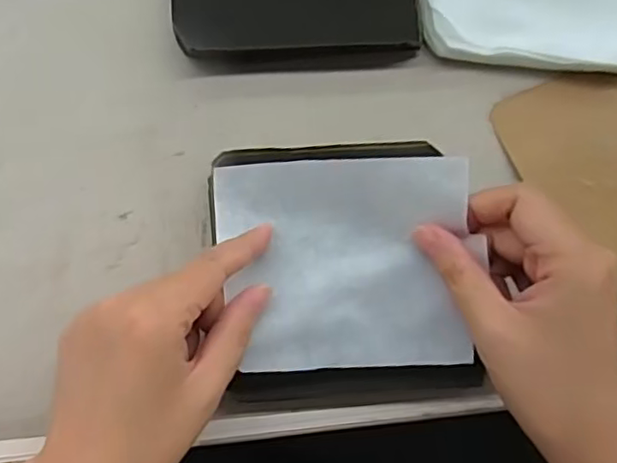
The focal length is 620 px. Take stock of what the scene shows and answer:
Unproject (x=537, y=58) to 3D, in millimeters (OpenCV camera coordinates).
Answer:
(129, -98, 378)

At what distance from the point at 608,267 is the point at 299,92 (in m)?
0.186

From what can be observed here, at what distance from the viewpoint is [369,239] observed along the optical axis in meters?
0.317

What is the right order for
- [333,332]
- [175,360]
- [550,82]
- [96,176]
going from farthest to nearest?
[550,82] → [96,176] → [333,332] → [175,360]

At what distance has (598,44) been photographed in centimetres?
38.0

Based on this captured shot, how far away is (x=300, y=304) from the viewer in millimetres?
310

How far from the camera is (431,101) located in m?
0.374

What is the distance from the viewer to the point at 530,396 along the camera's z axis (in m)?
0.283

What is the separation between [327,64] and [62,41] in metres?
0.152

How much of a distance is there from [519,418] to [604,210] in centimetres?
14.6

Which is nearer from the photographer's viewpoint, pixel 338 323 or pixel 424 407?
pixel 338 323

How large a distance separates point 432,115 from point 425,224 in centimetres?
9.2

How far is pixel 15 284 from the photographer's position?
323mm

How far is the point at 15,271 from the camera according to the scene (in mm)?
325

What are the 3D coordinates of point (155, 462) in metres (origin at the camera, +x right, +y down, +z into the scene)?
(-0.064, 0.097, 0.252)

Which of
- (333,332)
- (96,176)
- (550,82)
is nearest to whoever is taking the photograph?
(333,332)

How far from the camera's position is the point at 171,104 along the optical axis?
35.3 cm

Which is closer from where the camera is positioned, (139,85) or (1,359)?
(1,359)

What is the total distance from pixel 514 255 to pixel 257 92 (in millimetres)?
167

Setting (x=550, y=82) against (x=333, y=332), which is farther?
(x=550, y=82)

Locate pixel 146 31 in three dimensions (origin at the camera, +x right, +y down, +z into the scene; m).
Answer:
(-0.094, -0.114, 0.356)

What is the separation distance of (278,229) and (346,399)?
101 millimetres

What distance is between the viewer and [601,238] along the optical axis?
37.3 centimetres
